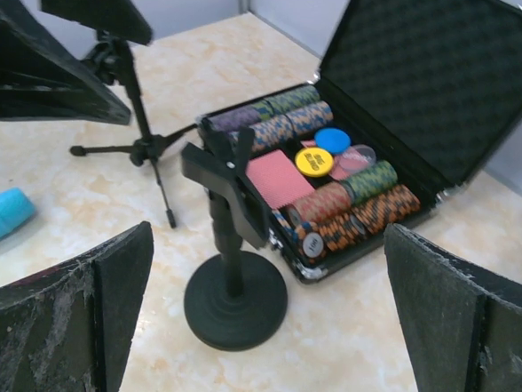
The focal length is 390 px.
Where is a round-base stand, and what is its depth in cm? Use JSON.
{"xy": [235, 321], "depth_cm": 38.5}
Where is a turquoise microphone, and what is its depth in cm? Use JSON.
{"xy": [3, 213], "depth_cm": 43.7}
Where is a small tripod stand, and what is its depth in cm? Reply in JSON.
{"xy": [110, 60], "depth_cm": 38.3}
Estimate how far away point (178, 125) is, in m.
0.605
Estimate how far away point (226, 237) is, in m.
0.311
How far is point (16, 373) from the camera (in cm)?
7.0
